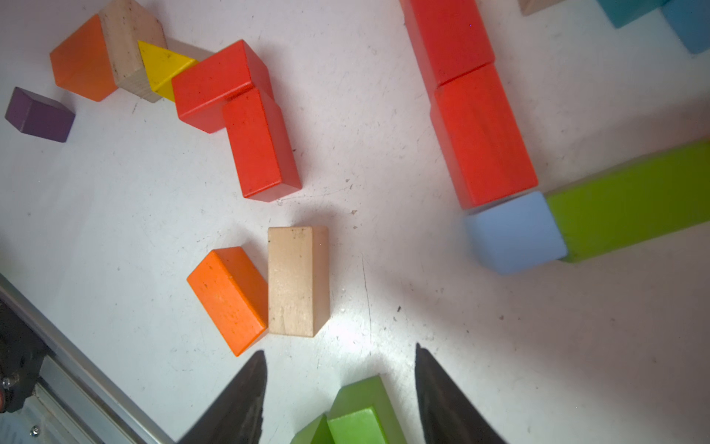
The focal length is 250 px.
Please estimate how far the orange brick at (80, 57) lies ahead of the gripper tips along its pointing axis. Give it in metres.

0.164 metres more.

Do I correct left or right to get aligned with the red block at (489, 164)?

The answer is right.

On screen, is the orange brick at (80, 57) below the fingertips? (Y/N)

N.

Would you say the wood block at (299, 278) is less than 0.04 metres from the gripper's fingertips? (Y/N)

N

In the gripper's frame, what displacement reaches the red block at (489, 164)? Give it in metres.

Go 0.068 metres right, 0.058 metres up and 0.056 metres forward.

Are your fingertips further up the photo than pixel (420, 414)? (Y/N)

Y.

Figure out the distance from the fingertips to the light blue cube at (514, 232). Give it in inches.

Looks like 3.7 inches.

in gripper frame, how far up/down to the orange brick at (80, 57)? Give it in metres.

Move 0.108 metres up.

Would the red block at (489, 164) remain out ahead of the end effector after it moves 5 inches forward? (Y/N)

N

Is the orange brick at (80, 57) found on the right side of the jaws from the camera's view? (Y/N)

N

